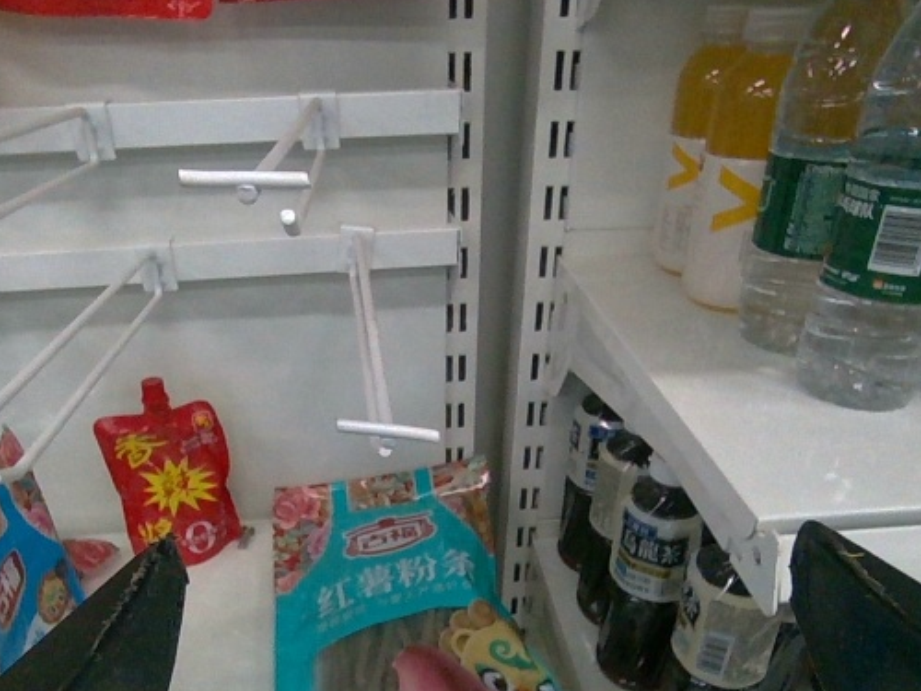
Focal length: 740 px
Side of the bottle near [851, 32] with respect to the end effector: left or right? Right
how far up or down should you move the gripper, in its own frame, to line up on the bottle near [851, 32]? 4.7 cm up
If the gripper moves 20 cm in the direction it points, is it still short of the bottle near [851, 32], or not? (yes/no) Yes
